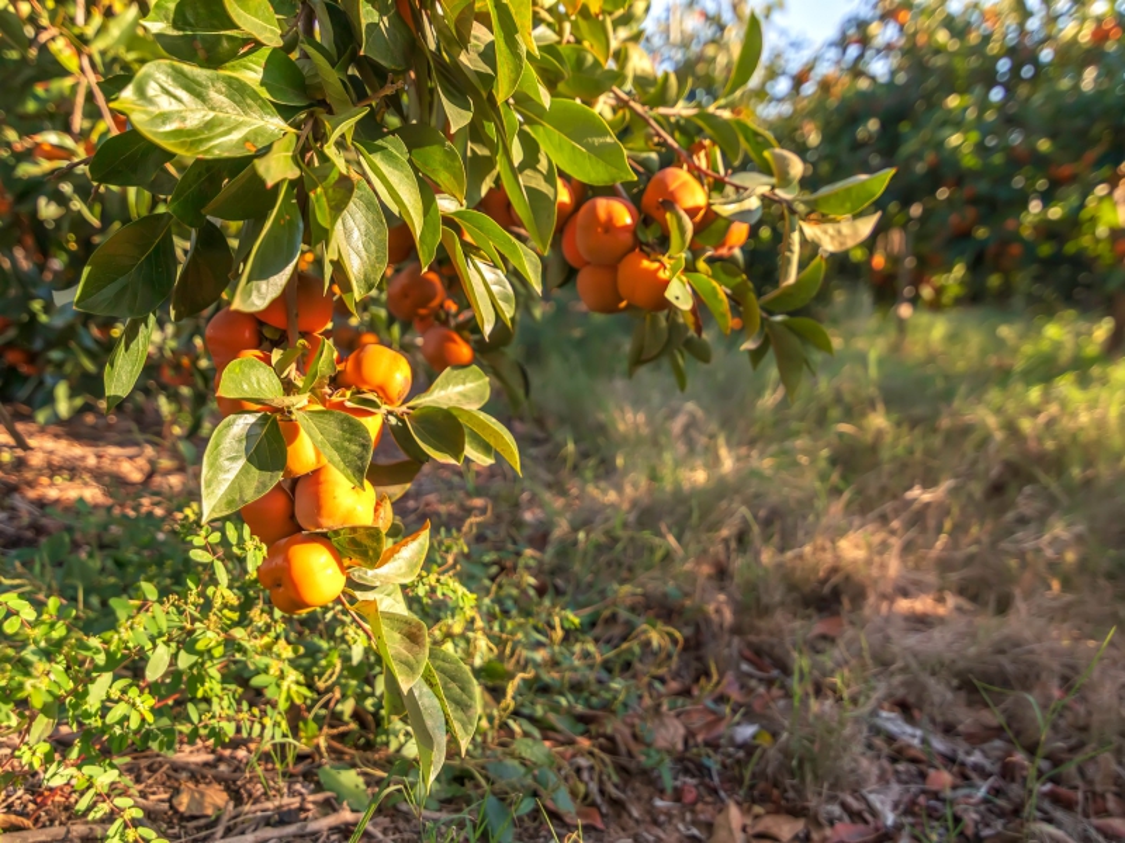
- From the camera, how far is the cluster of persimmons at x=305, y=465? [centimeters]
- About 88.9 cm
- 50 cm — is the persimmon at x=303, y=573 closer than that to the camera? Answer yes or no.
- No
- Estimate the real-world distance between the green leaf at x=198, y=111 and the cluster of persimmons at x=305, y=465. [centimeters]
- About 29.7 cm
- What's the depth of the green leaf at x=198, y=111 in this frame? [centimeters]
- About 73.1 cm
